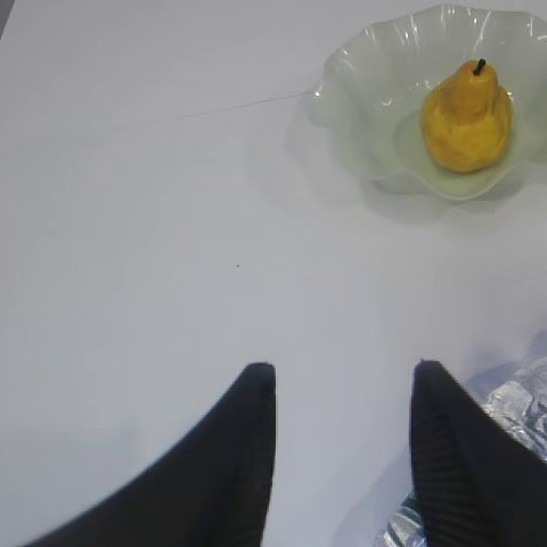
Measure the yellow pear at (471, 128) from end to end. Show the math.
Real size ≈ 7.0 cm
Endpoints: (444, 81), (492, 163)
Size in the image = √((492 − 444)² + (163 − 81)²) = 95 px
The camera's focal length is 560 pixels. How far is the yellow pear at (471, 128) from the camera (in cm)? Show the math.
Distance = focal length × real size ÷ size in the image = 560 × 7.0 ÷ 95 = 41.3 cm
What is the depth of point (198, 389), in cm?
35.8
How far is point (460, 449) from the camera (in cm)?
8.3
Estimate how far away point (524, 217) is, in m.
0.41
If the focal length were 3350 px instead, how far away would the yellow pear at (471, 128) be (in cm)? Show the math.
Distance = focal length × real size ÷ size in the image = 3350 × 7.0 ÷ 95 = 246.8 cm
